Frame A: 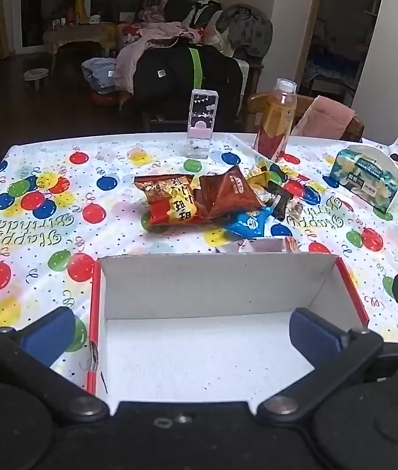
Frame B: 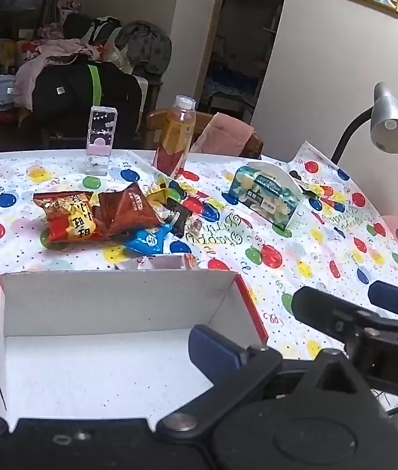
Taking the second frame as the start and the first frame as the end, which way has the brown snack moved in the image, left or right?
right
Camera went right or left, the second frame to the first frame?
left
